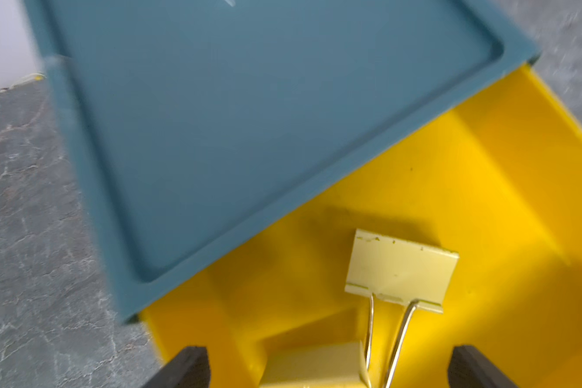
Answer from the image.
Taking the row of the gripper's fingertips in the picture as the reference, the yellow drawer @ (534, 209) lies above it.
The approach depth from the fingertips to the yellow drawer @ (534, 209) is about 8 centimeters.
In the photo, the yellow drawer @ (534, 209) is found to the right of the gripper.
